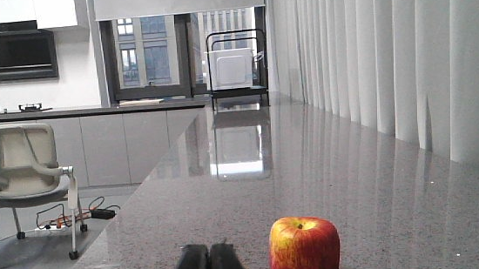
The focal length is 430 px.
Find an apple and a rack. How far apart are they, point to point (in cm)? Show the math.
Apple: at (305, 252), depth ≈ 38.4 cm
Rack: at (236, 91), depth ≈ 256.7 cm
Gap in the image plane ≈ 53.6 cm
Depth gap = 256.7 - 38.4 = 218.3 cm
Distance = √(gap in the image plane² + depth gap²) = √(53.6² + 218.3²) = 224.8 cm
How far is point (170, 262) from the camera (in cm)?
50.1
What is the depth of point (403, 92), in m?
1.112
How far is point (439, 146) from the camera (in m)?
0.966
